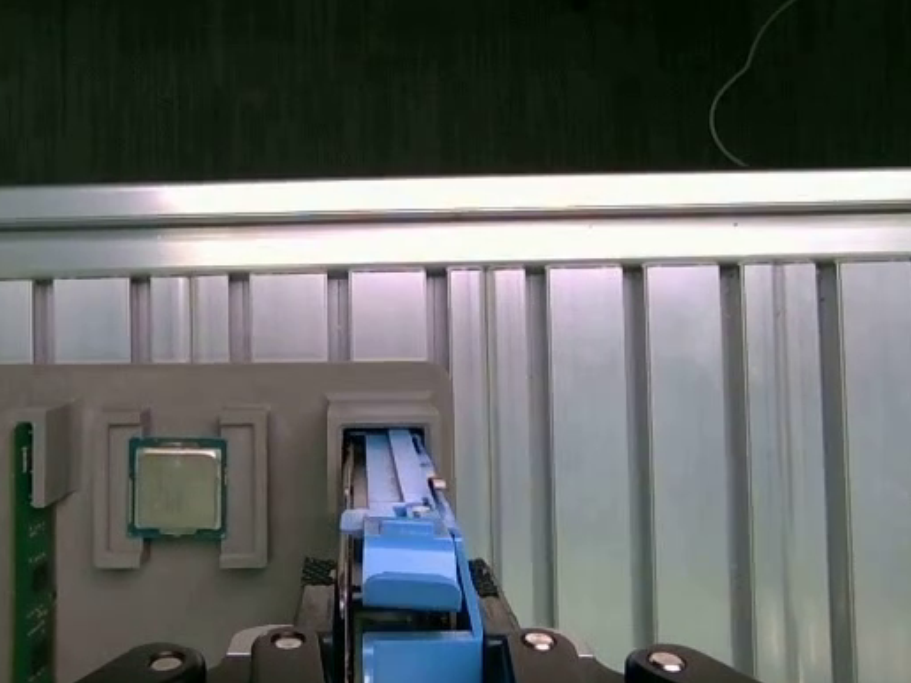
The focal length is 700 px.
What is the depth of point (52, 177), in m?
1.089
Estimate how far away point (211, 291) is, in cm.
28.1
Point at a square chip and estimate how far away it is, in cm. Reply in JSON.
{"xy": [176, 475], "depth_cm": 26.0}
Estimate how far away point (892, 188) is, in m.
0.283
